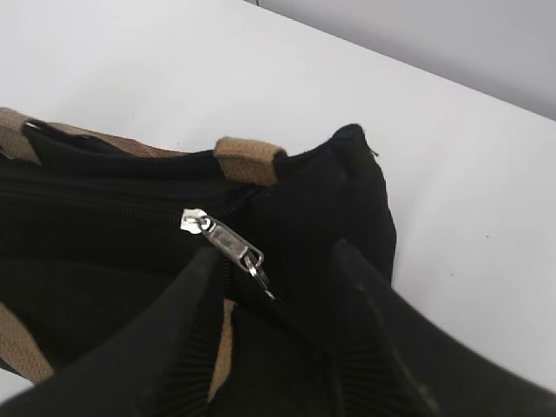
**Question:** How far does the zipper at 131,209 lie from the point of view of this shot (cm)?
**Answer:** 15.2 cm from the camera.

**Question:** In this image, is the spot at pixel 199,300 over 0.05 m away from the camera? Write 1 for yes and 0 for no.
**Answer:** 1

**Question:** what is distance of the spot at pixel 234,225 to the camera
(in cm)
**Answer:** 14.8 cm, roughly.

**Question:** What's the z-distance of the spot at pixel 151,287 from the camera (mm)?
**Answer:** That's 166 mm.

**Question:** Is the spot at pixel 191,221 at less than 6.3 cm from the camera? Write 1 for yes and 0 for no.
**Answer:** 0

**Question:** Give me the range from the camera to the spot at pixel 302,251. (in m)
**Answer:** Depth: 0.157 m.

